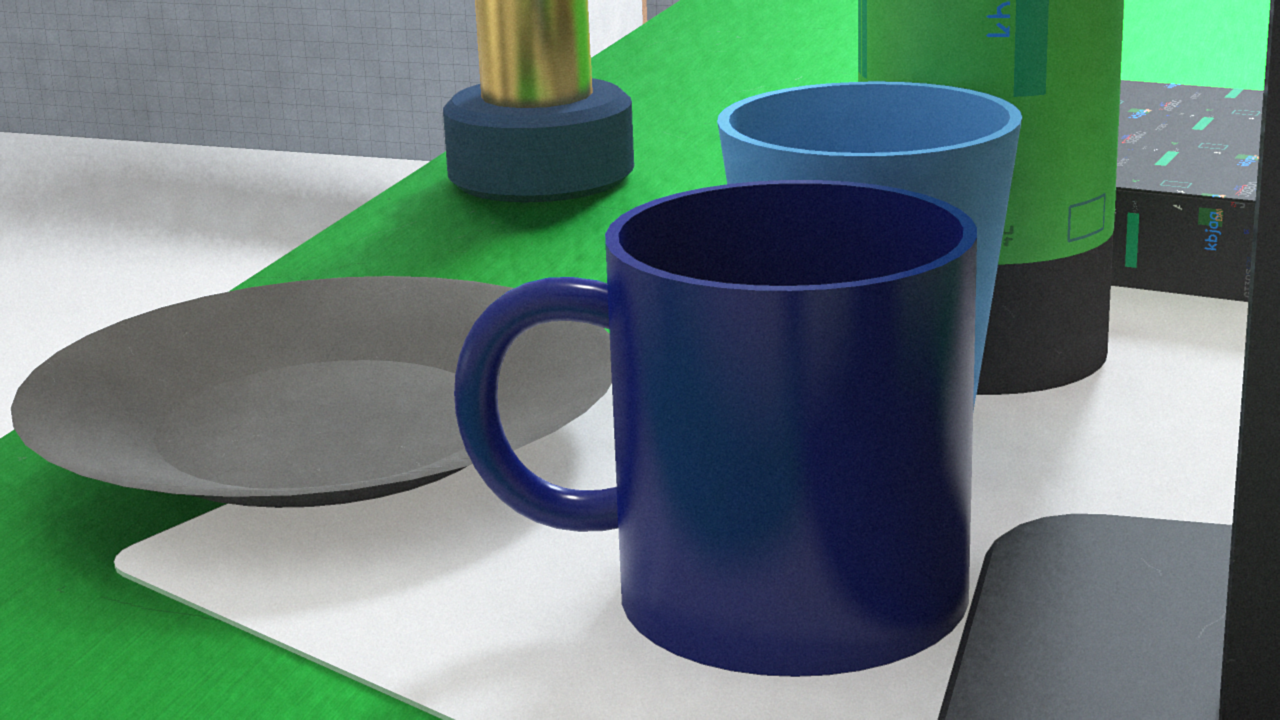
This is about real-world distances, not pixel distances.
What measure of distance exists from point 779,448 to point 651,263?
7.1 centimetres

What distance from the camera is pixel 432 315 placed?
642 mm

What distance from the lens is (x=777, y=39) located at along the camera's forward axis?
1074 mm

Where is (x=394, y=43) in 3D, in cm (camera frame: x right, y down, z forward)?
(-42.7, -55.0, 356.0)

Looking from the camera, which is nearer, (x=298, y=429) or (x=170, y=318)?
(x=298, y=429)

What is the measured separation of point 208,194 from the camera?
346.7 cm

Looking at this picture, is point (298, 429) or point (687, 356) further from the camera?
point (298, 429)

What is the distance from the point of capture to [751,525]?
17.18 inches

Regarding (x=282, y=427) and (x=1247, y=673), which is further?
(x=282, y=427)

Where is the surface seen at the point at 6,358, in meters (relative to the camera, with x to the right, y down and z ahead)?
(-0.850, -0.002, 2.745)

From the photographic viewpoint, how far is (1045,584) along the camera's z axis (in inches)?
18.20

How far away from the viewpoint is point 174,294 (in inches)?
117.03

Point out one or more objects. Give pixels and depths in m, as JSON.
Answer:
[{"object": "plate", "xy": [297, 391], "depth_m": 0.609}]

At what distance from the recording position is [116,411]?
58.5 centimetres

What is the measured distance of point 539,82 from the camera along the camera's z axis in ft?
2.63

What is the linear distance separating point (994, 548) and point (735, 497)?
0.08 meters

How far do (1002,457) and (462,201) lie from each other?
320 mm

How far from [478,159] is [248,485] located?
0.934 ft
